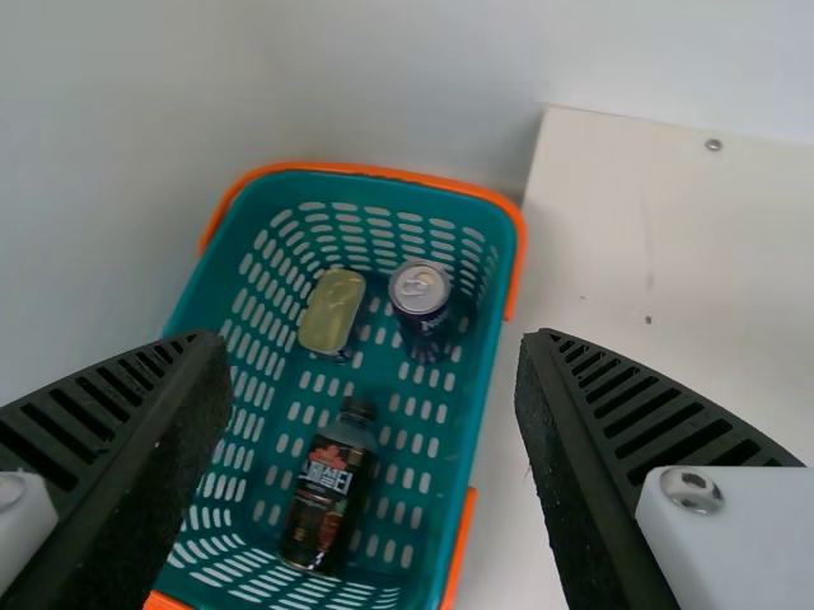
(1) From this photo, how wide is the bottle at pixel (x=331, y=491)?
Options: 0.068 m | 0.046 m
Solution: 0.068 m
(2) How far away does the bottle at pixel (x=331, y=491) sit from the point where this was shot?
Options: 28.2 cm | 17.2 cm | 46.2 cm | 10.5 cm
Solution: 46.2 cm
